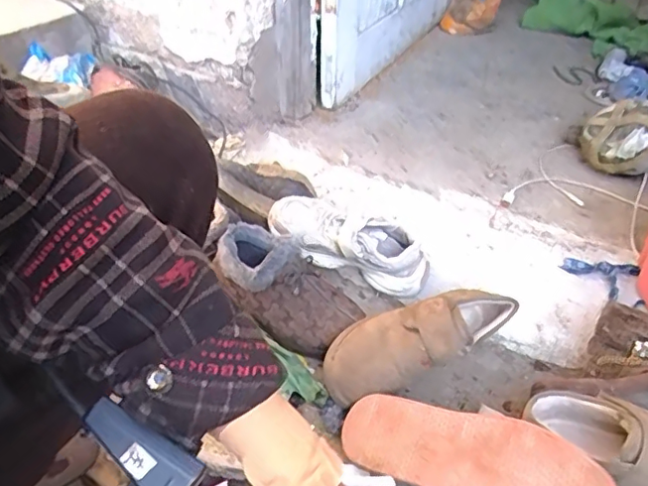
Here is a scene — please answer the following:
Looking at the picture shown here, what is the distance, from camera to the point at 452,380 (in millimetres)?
699

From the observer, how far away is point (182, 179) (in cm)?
37.2

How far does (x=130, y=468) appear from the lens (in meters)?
0.294

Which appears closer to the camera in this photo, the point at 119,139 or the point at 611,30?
the point at 119,139

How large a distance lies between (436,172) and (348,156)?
164mm

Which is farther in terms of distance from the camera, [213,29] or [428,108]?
[428,108]

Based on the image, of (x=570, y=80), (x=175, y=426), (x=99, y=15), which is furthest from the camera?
(x=570, y=80)

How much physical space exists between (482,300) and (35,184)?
0.546 metres

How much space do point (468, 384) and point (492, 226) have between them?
0.956 ft

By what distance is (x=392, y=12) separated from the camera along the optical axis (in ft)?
4.264

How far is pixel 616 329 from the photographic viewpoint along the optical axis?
64.1cm

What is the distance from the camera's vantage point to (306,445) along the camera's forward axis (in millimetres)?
308

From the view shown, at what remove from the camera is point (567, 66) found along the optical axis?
4.580 ft

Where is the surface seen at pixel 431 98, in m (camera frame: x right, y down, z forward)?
(0.239, -0.321, 1.235)

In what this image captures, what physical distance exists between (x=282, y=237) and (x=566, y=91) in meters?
0.867

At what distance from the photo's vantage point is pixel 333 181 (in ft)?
3.254

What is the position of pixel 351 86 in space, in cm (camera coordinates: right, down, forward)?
(6.0, -33.7, 120.4)

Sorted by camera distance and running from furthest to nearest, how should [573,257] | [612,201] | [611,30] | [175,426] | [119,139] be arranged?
1. [611,30]
2. [612,201]
3. [573,257]
4. [119,139]
5. [175,426]

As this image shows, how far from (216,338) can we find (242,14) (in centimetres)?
80.2

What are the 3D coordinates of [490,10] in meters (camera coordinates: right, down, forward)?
(0.453, -0.632, 1.503)

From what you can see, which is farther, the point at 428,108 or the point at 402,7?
the point at 402,7

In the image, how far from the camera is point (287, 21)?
100.1 centimetres

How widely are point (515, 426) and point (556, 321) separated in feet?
0.918
